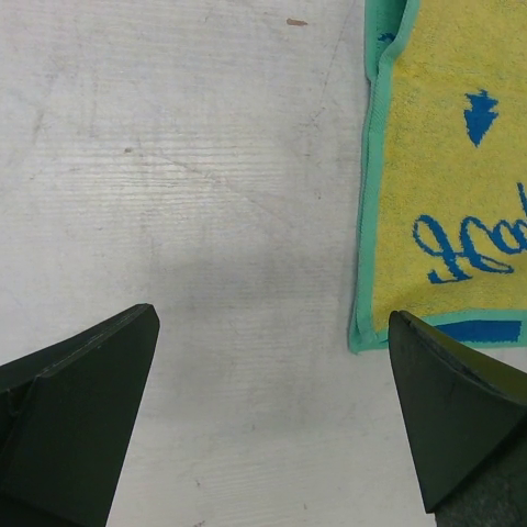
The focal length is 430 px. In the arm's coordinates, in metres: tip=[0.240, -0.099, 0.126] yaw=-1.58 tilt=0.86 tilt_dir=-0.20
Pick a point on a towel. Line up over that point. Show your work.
Towel: at (499, 219)
Going straight down, the gripper lands at: (239, 287)
Offset right in the picture ≈ 0.171 m
Offset up in the picture ≈ 0.043 m
Picture right, in the arm's axes = (cos(yaw), sin(yaw)) = (cos(-1.58), sin(-1.58)) = (-0.009, -1.000)
Picture up, in the arm's axes = (-sin(yaw), cos(yaw)) = (1.000, -0.009)
Move = offset right × picture right + offset up × picture up = 0.171 × (-0.009, -1.000) + 0.043 × (1.000, -0.009) = (0.041, -0.171) m
Target = tip + move = (0.240, -0.099) + (0.041, -0.171) = (0.281, -0.270) m
Length of the move = √(0.041² + (-0.171)²) = 0.176 m
Lined up already (within 0.02 m)? 0.176 ≥ 0.02, so no
